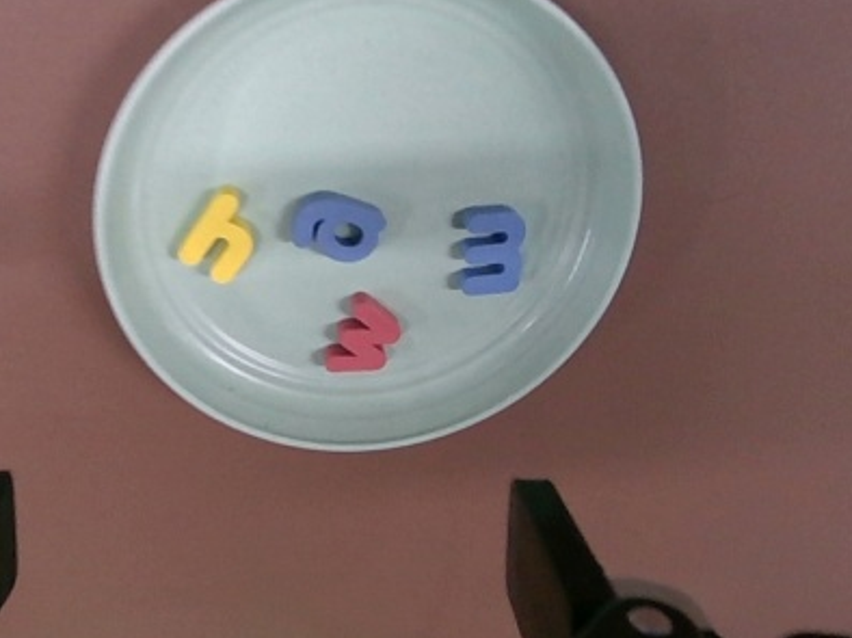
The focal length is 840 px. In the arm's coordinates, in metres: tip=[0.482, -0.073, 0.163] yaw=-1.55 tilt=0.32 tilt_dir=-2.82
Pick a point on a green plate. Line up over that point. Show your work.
Green plate: at (264, 46)
Going straight down, the gripper lands at: (243, 199)
Offset right in the picture ~ 0.010 m
Offset up in the picture ~ 0.059 m
Picture right, in the arm's axes = (cos(yaw), sin(yaw)) = (cos(-1.55), sin(-1.55)) = (0.021, -1.000)
Picture up, in the arm's axes = (-sin(yaw), cos(yaw)) = (1.000, 0.021)
Move = offset right * picture right + offset up * picture up = 0.010 * (0.021, -1.000) + 0.059 * (1.000, 0.021) = (0.059, -0.009) m
Target = tip + move = (0.482, -0.073) + (0.059, -0.009) = (0.541, -0.082) m
Distance to move = sqrt(0.059**2 + (-0.009)**2) = 0.060 m
Lined up before moving (within 0.02 m)? 0.060 >= 0.02, so no
